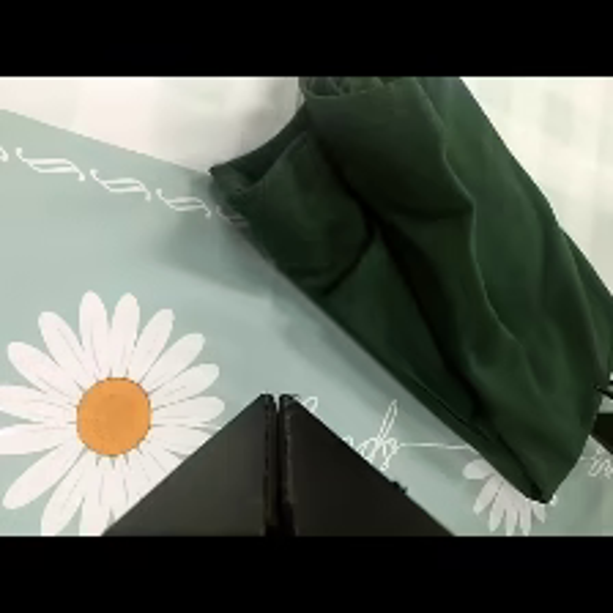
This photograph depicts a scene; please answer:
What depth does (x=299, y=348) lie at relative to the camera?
0.387m

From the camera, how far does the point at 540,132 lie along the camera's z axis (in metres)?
0.521

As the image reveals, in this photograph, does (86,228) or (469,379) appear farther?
(469,379)

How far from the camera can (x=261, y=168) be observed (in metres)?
0.363

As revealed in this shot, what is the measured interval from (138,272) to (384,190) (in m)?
0.146

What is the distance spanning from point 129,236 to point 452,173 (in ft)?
0.578

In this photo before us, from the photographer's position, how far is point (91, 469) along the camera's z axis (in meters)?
0.315

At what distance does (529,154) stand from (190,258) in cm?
30.6

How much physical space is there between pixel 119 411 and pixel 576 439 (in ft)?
1.133

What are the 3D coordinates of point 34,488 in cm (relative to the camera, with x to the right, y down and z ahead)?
(-11.5, 7.8, 30.0)

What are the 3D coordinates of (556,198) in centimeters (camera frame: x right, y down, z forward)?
(21.9, -9.6, 53.2)

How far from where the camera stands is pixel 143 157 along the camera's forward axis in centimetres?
33.7

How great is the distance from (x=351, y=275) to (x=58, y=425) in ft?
0.598

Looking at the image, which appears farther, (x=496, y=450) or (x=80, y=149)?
(x=496, y=450)

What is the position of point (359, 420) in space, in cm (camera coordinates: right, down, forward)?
(4.6, 6.4, 41.1)

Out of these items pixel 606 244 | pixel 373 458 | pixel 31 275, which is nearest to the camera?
pixel 31 275

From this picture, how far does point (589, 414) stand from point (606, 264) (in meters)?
0.143

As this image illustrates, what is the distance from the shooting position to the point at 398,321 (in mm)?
414

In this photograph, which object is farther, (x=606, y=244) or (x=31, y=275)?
(x=606, y=244)

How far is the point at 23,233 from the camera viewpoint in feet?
0.994

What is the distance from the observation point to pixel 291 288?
1.265ft

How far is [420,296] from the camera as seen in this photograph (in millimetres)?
414

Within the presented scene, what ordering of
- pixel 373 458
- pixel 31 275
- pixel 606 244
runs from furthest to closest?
1. pixel 606 244
2. pixel 373 458
3. pixel 31 275
